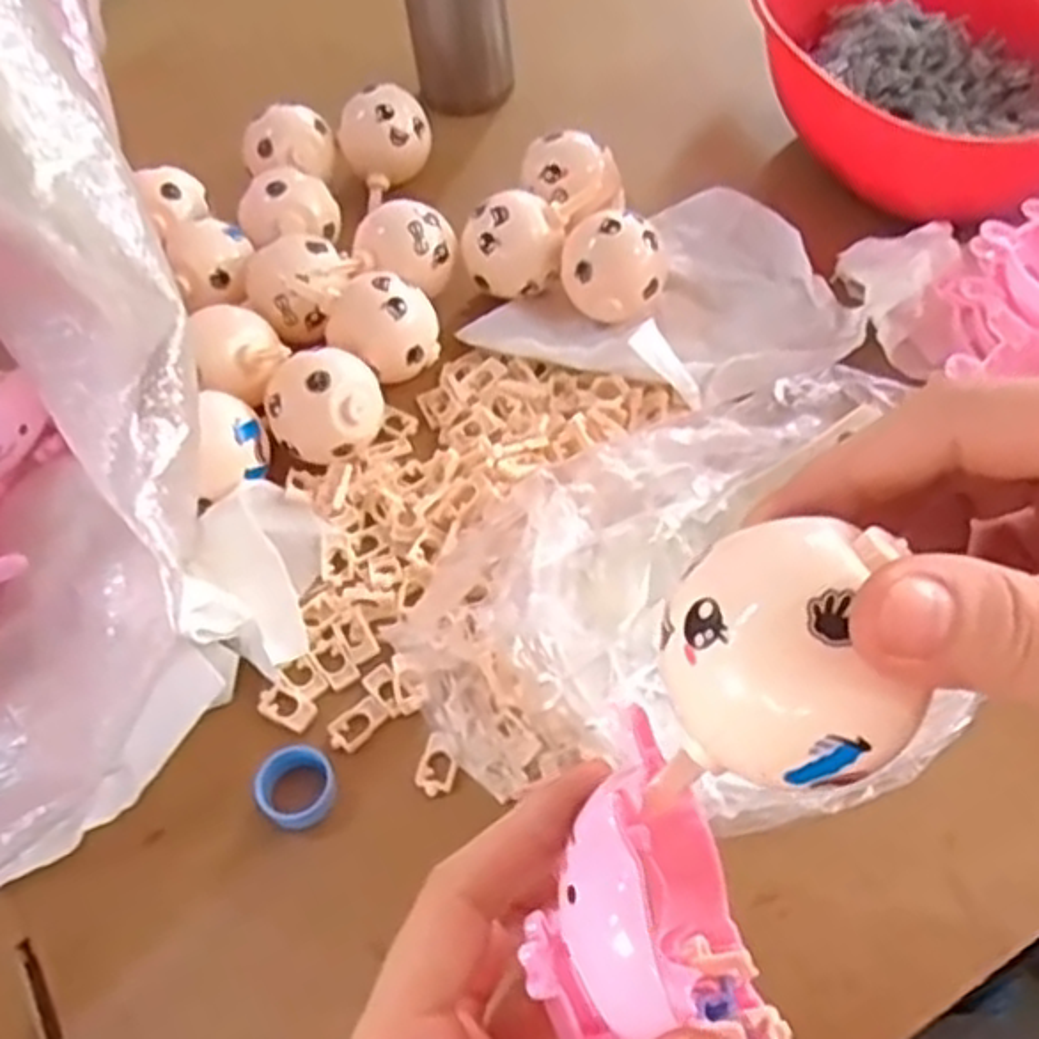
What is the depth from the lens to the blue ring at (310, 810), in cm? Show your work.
Edge pixels: (294, 744), (294, 831)
Physical size across the view ≈ 3.1 cm
Size in the image = 831 - 744 = 87 px
Focal length ≈ 1050 px
Depth = focal length · physical size / size in the image = 1050 · 3.1 / 87 = 37.4 cm
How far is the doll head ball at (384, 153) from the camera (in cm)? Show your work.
Edge pixels: (363, 90), (407, 181)
Physical size across the view ≈ 5.4 cm
Size in the image = √((407 - 363)² + (181 - 90)²) = 101 px
Depth = focal length · physical size / size in the image = 1050 · 5.4 / 101 = 56.1 cm
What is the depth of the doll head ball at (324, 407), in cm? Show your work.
Edge pixels: (263, 404), (385, 404)
Physical size across the view ≈ 5.2 cm
Size in the image = 385 - 263 = 122 px
Depth = focal length · physical size / size in the image = 1050 · 5.2 / 122 = 44.8 cm
